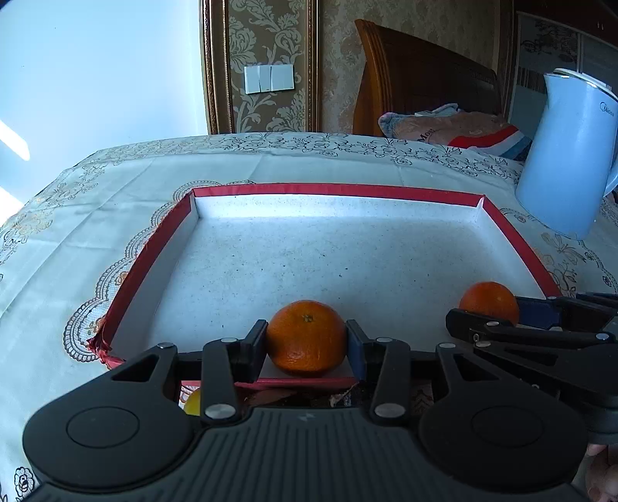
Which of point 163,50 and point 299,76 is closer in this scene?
point 163,50

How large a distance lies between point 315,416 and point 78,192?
1.698ft

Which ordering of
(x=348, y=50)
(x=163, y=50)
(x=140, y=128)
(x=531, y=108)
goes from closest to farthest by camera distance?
1. (x=163, y=50)
2. (x=140, y=128)
3. (x=348, y=50)
4. (x=531, y=108)

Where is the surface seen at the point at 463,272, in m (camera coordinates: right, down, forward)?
(0.139, 0.013, 0.229)

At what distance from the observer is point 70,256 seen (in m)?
0.24

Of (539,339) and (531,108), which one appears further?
(531,108)

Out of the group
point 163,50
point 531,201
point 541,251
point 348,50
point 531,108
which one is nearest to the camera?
point 541,251

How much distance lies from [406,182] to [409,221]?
11.4 cm

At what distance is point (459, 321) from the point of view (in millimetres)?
161

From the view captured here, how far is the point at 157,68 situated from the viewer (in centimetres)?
60.0

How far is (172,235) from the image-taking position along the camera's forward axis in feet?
0.77

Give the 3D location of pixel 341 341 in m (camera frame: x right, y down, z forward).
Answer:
(0.016, 0.040, 0.131)

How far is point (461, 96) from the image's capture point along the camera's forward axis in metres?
1.41

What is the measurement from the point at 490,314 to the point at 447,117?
1.26 m

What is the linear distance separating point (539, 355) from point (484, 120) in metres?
1.69

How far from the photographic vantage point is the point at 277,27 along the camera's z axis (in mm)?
692

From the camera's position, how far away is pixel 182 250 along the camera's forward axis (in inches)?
9.68

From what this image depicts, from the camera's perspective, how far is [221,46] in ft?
2.07

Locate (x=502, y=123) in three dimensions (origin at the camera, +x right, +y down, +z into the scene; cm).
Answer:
(124.8, -85.1, 138.2)

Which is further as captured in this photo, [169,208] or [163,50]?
[163,50]

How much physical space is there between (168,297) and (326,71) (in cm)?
106.3

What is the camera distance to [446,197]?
0.908 ft

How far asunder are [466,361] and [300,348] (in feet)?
0.23
